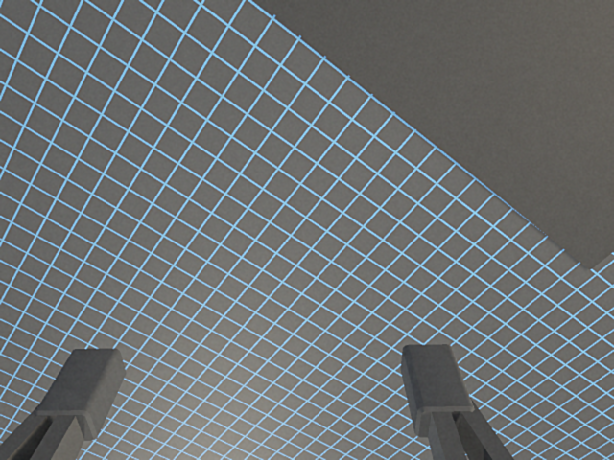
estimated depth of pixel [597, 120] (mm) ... 171
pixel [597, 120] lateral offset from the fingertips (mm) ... right 111
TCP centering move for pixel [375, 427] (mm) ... right 44, down 149
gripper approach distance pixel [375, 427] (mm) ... 104
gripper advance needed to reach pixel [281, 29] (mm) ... 104
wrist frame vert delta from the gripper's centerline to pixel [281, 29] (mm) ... up 45
